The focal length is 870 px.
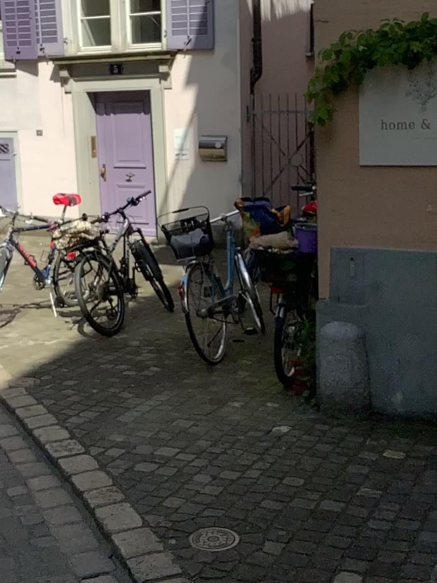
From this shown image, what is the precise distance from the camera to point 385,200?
4642 millimetres

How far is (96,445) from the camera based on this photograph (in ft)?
14.5

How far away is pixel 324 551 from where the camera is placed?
326 centimetres

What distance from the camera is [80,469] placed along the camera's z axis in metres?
4.13

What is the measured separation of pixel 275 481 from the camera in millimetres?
3901

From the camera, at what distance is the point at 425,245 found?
4.60m

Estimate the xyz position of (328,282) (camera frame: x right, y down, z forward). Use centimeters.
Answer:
(61, -5, 489)

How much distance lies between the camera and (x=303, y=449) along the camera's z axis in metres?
4.32

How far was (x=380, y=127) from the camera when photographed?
4.53m

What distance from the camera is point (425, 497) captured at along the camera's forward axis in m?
3.75
